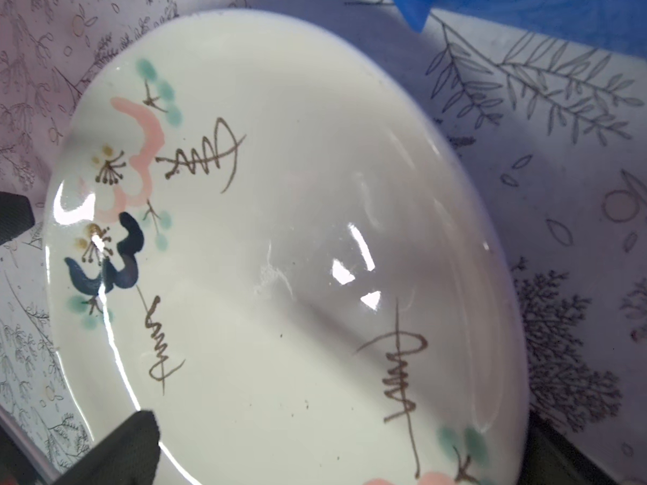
**Question:** Robot, how far forward along the approach axis is the cream plate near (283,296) from your fingertips?
**Answer:** Approx. 44 mm.

**Question:** Is the cream plate on the gripper's line, within 30 mm? Yes or no?
**Answer:** yes

